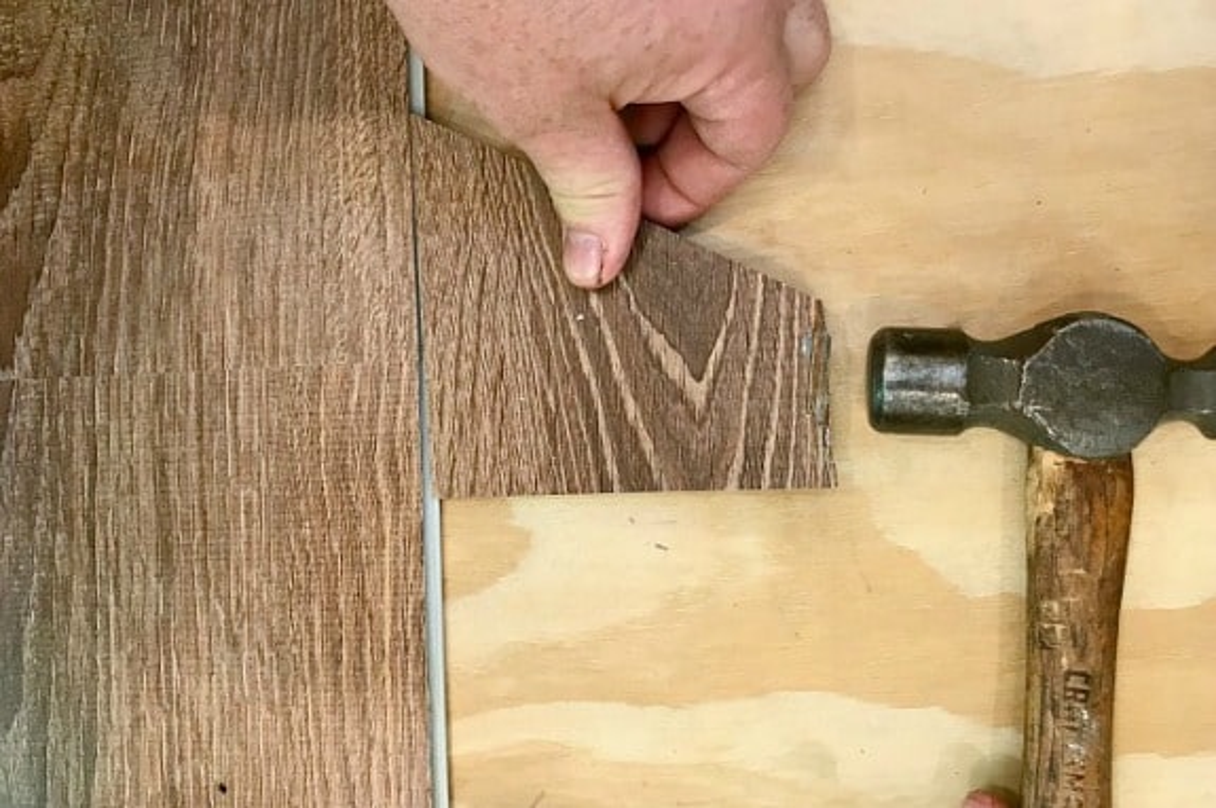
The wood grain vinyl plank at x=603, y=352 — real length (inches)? Around 5.9 in, longest side.
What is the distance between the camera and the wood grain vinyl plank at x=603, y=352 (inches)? I'd estimate 25.2 in.
